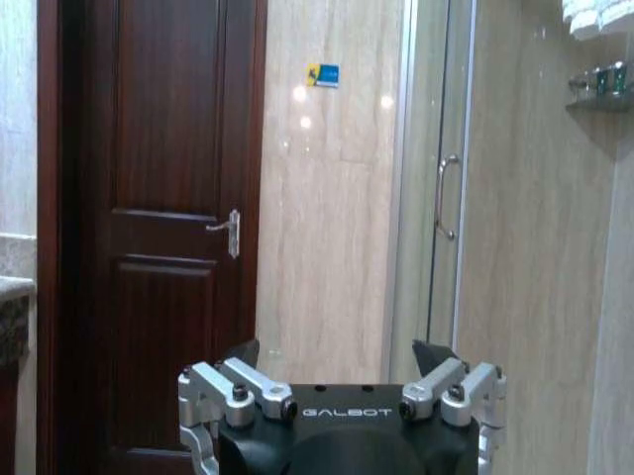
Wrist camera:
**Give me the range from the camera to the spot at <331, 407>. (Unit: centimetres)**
13.6 centimetres

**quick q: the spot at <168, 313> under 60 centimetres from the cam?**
No

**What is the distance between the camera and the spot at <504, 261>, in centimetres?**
129.8 centimetres

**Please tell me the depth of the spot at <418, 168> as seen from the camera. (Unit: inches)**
49.2 inches

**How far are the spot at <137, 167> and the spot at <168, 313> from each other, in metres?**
0.467 metres

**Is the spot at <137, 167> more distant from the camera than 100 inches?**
No

